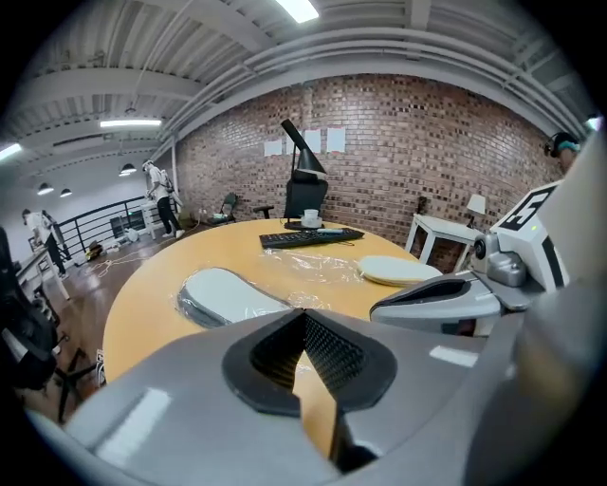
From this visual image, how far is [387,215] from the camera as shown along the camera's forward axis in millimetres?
1541

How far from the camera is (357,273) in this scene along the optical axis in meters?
0.38

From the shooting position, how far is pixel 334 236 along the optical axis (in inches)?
22.17

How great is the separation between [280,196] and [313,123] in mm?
1094

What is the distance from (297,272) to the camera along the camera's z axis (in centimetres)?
38.2

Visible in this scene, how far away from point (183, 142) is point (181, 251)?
4.45 m

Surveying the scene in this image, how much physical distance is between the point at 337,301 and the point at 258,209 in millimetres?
1333

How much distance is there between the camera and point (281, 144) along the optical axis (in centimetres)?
178.8

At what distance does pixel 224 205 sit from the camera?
2553mm

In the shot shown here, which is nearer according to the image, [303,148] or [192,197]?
[303,148]

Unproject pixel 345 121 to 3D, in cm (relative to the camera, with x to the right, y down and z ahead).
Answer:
(51.6, -141.1, 135.2)

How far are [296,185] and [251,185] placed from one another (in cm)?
108.2

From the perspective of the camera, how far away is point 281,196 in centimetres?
207.1

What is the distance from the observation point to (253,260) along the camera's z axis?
0.43 m

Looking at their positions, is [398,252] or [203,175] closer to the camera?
[398,252]

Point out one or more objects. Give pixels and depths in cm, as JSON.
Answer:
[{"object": "bagged slipper", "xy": [224, 294], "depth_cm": 24.8}]

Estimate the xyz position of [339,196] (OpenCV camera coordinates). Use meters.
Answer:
(0.467, -0.552, 1.722)

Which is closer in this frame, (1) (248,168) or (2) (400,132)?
(2) (400,132)
